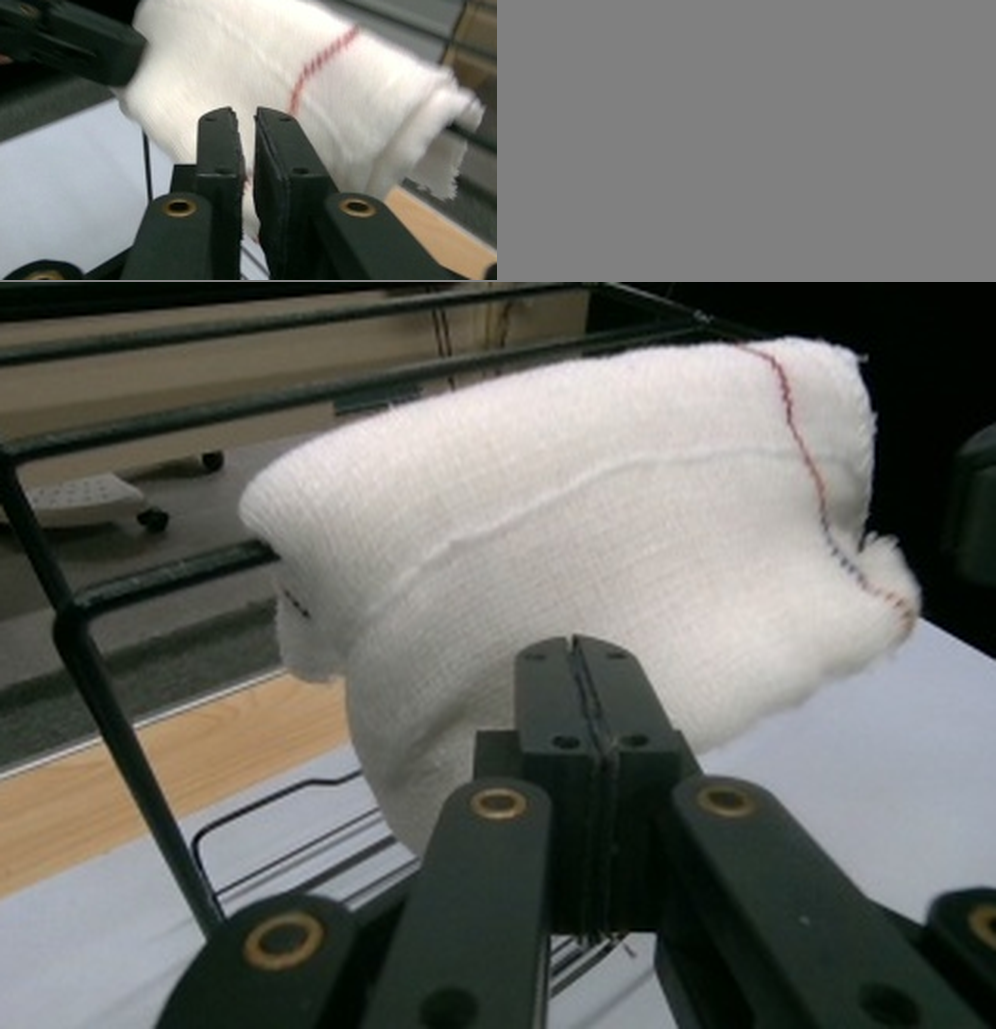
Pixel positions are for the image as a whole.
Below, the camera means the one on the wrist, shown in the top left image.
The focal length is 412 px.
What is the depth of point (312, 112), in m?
0.13
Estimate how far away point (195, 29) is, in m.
0.17
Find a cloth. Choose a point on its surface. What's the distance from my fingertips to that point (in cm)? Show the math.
Where the fingertips would meet: at (241, 139), depth ≈ 11.2 cm
Cloth: at (282, 68), depth ≈ 14.1 cm
Ahead = object depth − fingertip depth = 14.1 − 11.2 = 2.9 cm
Right of the fingertips ≈ 1.6 cm
Down from the fingertips ≈ -2.2 cm
Straight-line distance = √(ahead² + right² + down²) = √(2.9² + 1.6² + (-2.2)²) = 4.0 cm
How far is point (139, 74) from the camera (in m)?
0.18
